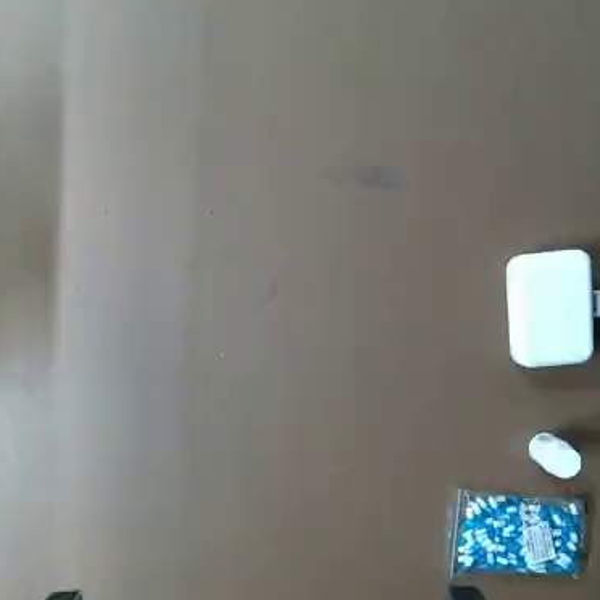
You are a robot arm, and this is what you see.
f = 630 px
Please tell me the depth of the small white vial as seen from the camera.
60 centimeters.

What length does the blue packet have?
14 centimeters.

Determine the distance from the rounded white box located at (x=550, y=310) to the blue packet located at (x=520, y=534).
23 centimeters.

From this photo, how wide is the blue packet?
9 centimeters.

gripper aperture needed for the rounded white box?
8 centimeters.

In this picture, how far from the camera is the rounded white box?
59 centimeters.

